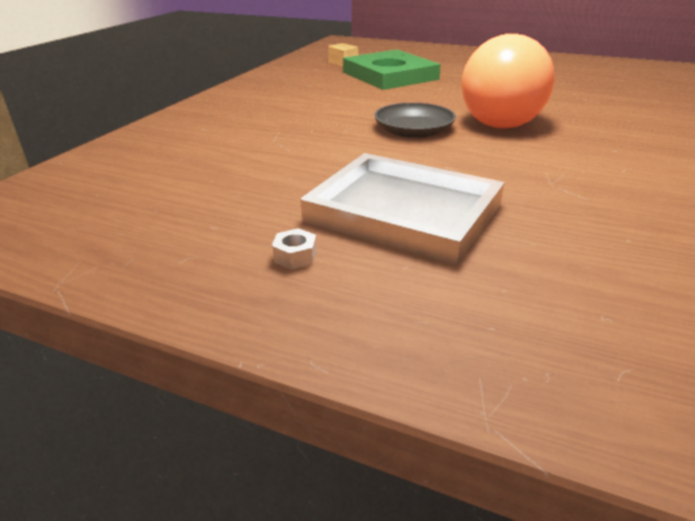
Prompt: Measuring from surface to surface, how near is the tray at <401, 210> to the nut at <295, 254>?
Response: 0.022 m

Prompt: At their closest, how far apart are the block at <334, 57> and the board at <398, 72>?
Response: 0.019 m

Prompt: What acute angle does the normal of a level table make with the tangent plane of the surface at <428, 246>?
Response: 0 deg

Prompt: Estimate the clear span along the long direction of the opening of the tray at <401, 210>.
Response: 0.078 m

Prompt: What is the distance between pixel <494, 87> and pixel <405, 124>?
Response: 0.074 m

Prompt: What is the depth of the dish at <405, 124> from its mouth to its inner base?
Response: 0.008 m

